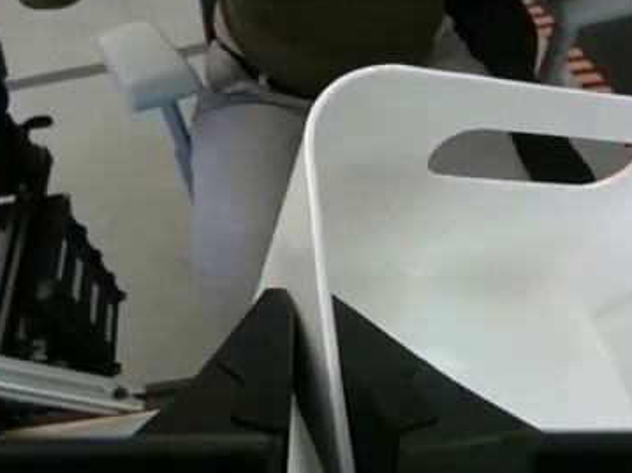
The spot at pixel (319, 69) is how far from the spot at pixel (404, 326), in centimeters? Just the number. 62.4
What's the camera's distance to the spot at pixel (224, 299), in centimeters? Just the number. 78.4
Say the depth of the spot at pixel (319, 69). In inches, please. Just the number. 30.1
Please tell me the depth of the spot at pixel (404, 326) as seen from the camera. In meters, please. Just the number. 0.193
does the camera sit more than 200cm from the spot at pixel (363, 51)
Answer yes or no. no
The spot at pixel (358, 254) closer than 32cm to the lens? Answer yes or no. yes
